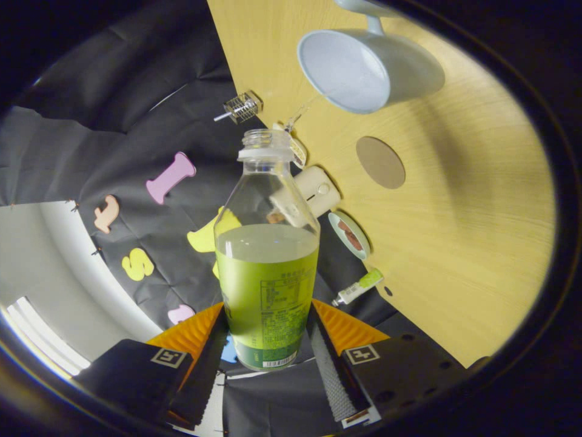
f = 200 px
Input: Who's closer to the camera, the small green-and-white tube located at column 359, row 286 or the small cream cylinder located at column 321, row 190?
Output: The small cream cylinder
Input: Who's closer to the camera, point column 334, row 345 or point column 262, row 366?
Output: Point column 334, row 345
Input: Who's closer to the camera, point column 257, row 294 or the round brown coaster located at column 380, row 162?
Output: Point column 257, row 294
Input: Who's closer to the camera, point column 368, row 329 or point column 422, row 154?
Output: Point column 368, row 329
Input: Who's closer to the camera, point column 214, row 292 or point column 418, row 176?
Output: Point column 418, row 176
